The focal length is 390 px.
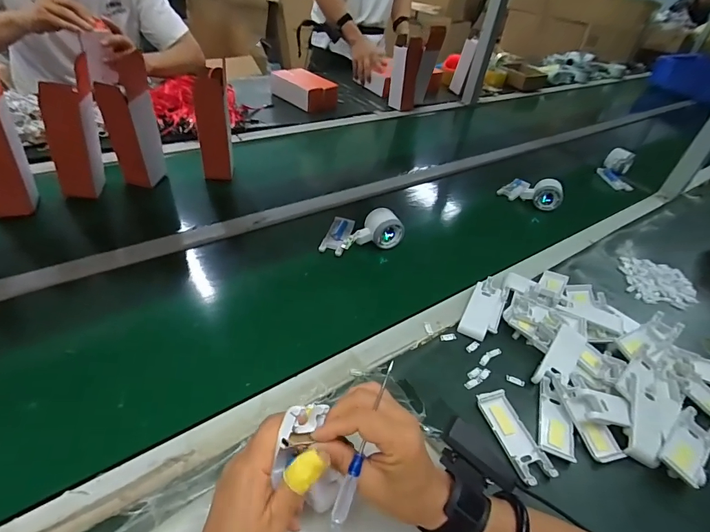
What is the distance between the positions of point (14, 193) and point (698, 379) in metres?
1.064

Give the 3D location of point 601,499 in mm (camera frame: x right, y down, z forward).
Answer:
(271, 256, 423)

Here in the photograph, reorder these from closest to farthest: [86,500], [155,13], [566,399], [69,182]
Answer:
[86,500] → [566,399] → [69,182] → [155,13]

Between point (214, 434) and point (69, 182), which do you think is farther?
point (69, 182)

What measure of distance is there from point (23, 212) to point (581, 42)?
8.649 feet

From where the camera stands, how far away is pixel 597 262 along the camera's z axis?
710 millimetres

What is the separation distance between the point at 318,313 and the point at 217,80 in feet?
1.480

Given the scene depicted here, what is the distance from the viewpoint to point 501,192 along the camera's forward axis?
885 millimetres

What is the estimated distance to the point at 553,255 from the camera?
714mm

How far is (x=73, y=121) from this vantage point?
0.629 metres

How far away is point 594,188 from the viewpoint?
1.052m

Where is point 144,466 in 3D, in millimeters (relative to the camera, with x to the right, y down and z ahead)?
(-209, 199, 382)

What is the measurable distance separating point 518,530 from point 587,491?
0.572 feet

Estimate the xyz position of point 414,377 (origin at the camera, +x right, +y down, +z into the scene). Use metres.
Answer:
(0.077, 0.145, 0.499)

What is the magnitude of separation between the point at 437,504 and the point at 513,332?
334 millimetres

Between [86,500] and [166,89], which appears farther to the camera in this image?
[166,89]

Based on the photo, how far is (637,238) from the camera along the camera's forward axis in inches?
30.83

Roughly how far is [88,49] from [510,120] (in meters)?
1.442

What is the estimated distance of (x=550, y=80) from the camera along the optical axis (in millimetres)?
1662

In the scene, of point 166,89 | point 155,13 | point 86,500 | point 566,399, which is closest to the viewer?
point 86,500

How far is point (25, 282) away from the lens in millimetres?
536

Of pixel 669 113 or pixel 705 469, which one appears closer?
pixel 705 469

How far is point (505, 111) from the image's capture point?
1.556 meters
